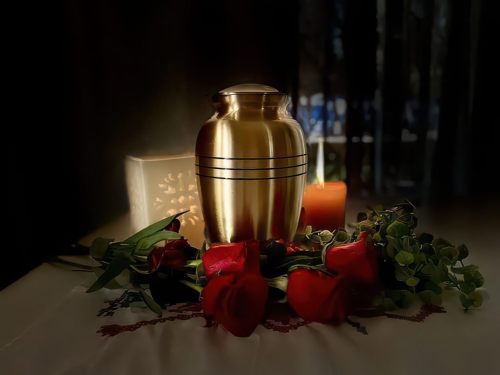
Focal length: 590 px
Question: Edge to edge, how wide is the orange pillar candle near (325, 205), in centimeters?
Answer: Roughly 8.1 centimeters

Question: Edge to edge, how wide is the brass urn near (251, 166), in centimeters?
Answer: Roughly 18.2 centimeters

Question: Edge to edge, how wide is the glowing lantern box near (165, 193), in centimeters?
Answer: Roughly 16.0 centimeters

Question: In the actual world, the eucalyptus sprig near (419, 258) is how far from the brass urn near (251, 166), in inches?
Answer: Roughly 11.6 inches

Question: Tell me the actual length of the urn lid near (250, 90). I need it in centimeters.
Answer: Roughly 10.9 centimeters

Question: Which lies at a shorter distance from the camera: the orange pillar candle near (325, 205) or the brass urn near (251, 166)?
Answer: The brass urn

